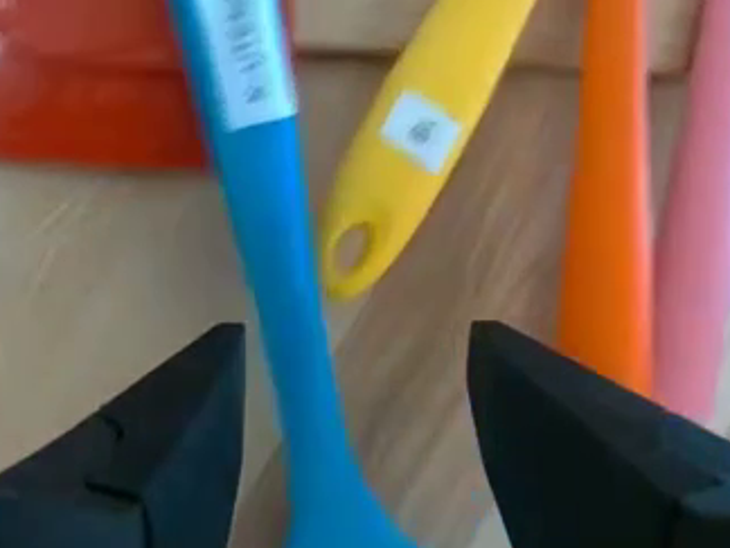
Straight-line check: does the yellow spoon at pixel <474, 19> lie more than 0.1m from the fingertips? No
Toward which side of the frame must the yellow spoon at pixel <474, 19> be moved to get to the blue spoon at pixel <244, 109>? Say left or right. Left
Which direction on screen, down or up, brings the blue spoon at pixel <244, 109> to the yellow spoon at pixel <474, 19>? Up
